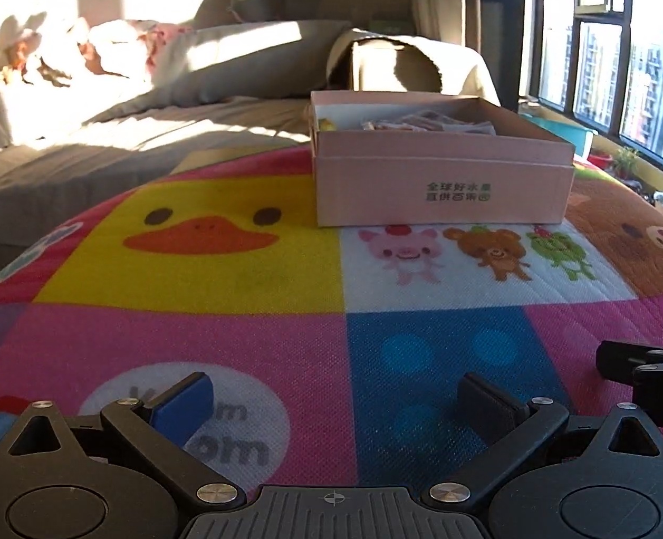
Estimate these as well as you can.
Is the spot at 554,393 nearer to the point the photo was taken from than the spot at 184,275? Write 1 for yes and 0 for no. 1
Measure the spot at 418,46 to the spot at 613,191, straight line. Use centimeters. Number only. 46.4
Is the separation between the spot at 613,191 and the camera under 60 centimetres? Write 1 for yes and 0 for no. 1
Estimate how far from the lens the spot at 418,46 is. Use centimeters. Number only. 63.4
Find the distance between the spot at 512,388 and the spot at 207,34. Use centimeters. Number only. 140.7
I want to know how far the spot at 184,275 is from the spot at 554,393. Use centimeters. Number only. 20.9
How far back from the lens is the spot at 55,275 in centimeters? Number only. 22.7
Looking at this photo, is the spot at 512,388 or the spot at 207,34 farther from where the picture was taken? spot at 207,34
